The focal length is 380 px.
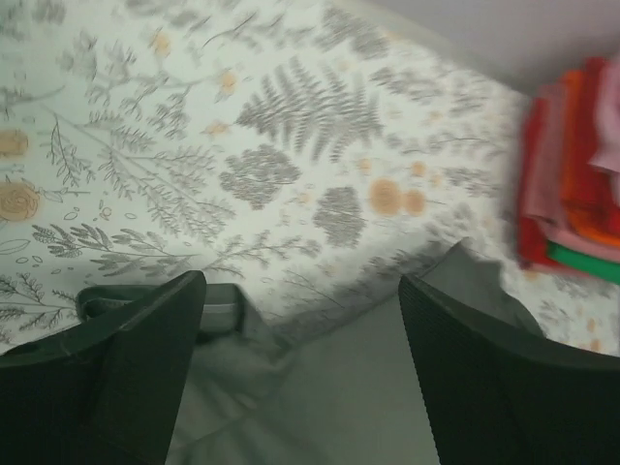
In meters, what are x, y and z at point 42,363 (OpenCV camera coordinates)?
(-0.042, 0.021, 0.061)

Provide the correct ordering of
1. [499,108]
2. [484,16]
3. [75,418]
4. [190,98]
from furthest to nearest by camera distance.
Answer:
[499,108] → [484,16] → [190,98] → [75,418]

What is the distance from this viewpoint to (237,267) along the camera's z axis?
324 millimetres

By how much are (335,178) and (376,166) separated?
53 mm

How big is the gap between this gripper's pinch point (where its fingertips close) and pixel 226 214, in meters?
0.186

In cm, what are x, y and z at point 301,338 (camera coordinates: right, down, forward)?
(-0.1, 9.4, 34.8)

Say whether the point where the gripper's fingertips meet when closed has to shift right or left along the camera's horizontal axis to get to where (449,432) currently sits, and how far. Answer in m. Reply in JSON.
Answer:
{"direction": "right", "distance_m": 0.040}

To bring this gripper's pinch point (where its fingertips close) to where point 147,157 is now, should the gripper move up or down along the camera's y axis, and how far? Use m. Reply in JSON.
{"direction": "up", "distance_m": 0.079}

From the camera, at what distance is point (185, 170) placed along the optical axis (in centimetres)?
30.6

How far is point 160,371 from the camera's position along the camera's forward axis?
4.24 inches

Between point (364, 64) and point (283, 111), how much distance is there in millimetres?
112

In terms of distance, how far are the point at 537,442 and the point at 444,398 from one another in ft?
0.129

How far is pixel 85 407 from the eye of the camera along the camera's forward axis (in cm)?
7.1

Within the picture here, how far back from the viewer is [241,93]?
329mm

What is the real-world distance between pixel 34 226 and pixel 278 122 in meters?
0.208

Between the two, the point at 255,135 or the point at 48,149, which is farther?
the point at 255,135

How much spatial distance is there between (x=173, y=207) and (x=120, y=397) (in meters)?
0.233

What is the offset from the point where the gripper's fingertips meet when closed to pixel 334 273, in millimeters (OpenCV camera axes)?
(33, 18, 218)

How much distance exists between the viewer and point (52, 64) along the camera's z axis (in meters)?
0.266

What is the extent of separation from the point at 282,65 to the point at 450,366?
0.320 metres

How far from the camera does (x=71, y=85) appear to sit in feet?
0.889

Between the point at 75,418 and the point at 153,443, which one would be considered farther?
the point at 153,443

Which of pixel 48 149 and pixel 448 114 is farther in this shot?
pixel 448 114

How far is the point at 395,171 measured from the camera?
1.330ft

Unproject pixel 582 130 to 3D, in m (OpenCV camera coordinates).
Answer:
(0.316, -0.119, 0.423)

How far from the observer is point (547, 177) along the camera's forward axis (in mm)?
441

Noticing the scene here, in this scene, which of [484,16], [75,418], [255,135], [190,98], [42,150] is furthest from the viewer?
[484,16]
